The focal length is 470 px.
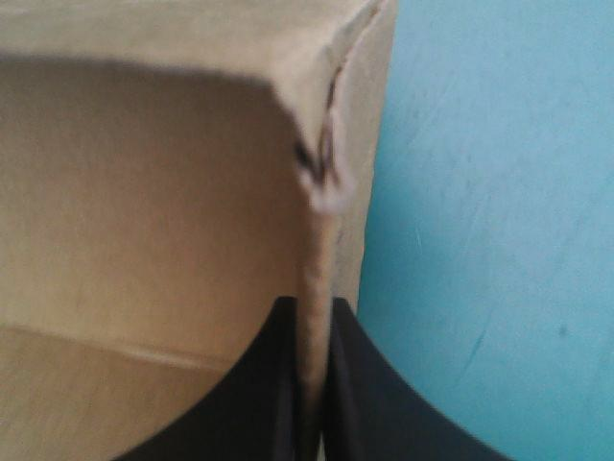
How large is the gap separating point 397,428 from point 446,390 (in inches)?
6.88

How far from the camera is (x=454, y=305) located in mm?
220

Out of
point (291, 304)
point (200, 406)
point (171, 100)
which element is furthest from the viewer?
point (171, 100)

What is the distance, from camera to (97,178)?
0.207 meters

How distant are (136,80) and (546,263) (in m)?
0.192

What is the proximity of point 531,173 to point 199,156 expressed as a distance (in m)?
0.145

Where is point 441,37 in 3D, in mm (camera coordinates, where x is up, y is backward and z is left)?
(75, -210, -60)

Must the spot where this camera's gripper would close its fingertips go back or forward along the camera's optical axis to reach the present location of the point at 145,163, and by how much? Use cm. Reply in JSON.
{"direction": "forward", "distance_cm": 7.8}

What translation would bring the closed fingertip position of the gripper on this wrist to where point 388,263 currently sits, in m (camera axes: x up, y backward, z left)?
(0.006, -0.101, -0.037)

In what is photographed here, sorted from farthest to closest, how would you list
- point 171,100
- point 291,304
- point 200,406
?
point 171,100 > point 291,304 > point 200,406

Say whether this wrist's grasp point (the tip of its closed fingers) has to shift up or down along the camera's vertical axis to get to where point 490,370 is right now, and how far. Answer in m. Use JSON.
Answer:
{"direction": "down", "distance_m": 0.043}

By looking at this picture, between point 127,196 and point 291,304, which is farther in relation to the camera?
point 127,196

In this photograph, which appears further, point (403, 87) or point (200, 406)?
point (403, 87)

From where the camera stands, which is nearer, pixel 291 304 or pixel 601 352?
pixel 291 304

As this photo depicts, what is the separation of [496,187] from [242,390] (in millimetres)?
170

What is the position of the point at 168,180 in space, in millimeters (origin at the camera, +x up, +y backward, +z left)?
(12, -202, 58)

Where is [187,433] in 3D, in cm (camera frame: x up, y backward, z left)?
(-3.0, -6.4, 1.6)

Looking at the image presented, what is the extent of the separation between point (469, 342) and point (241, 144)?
13.8cm

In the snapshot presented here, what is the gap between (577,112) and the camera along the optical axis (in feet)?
0.675

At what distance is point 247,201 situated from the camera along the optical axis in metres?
0.199

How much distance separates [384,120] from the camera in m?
0.217

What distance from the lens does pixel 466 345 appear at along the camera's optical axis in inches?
8.71

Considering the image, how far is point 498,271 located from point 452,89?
0.084 meters

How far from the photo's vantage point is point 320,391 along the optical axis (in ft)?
0.318

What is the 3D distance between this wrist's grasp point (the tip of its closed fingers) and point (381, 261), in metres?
0.107

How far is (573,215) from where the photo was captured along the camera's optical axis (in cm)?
21.0

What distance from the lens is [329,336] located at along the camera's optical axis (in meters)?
0.098
